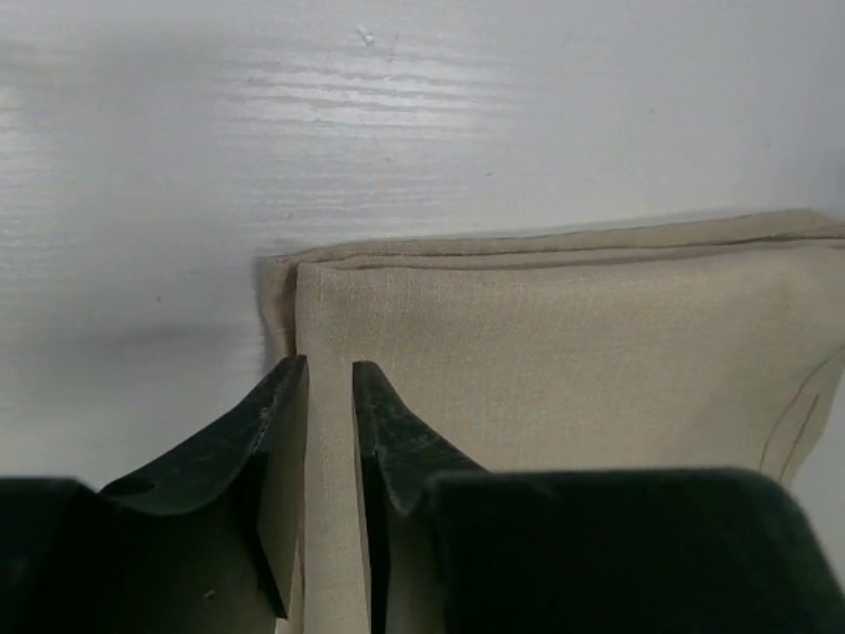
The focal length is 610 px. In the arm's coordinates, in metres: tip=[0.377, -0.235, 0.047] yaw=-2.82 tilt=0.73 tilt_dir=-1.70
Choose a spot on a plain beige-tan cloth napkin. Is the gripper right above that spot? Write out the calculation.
Plain beige-tan cloth napkin: pixel (667, 345)
Going straight down, the gripper lands at: (290, 333)
Offset right in the image ≈ 0.151 m
Offset up in the image ≈ -0.023 m
Image right, in the arm's axes = (cos(yaw), sin(yaw)) = (cos(-2.82), sin(-2.82)) = (-0.949, -0.316)
Image up, in the arm's axes = (-sin(yaw), cos(yaw)) = (0.316, -0.949)
Move = offset right × image right + offset up × image up = 0.151 × (-0.949, -0.316) + (-0.023) × (0.316, -0.949) = (-0.151, -0.026) m
New position = tip + move = (0.377, -0.235) + (-0.151, -0.026) = (0.226, -0.261) m
Distance to move = √((-0.151)² + (-0.026)²) = 0.153 m
Lined up (within 0.02 m)? 0.153 ≥ 0.02, so no
